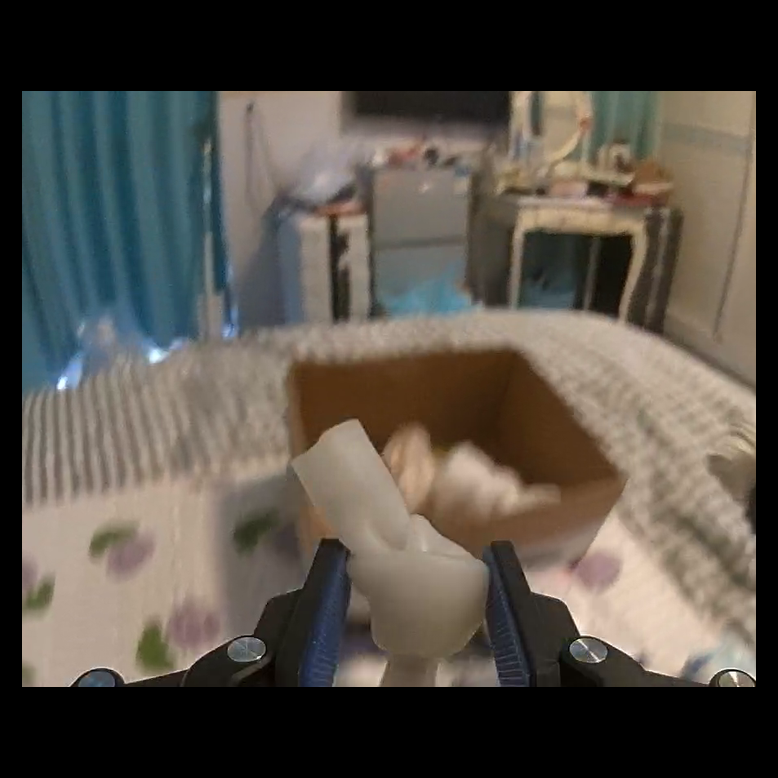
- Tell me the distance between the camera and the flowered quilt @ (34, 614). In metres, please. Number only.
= 0.3
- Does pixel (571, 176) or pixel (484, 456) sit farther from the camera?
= pixel (571, 176)
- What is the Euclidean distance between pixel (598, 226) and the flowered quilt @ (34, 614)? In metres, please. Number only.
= 2.3
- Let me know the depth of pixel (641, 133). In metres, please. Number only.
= 2.3
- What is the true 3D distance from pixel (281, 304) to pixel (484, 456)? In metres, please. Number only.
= 1.9
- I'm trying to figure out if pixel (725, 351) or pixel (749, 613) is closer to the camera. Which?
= pixel (749, 613)
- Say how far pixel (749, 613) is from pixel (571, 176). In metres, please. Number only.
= 2.3
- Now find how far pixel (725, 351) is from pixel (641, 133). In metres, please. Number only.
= 1.3
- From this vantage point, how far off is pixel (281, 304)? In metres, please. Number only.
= 2.2
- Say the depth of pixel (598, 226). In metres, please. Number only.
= 2.0
